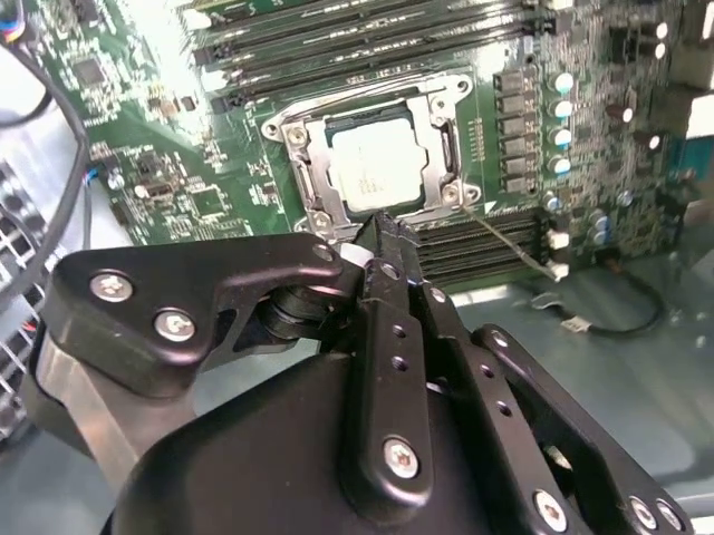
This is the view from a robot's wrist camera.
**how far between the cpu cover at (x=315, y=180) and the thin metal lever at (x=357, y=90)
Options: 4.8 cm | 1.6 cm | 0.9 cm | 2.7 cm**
4.8 cm

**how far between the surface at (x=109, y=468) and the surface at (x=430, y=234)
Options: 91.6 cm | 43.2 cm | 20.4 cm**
20.4 cm

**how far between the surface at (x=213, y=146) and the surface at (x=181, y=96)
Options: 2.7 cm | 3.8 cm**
2.7 cm

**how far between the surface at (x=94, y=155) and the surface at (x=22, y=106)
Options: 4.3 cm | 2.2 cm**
4.3 cm

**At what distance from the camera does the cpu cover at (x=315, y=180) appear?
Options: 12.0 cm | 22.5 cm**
22.5 cm

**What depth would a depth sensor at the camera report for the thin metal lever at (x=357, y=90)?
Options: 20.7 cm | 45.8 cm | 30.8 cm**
20.7 cm

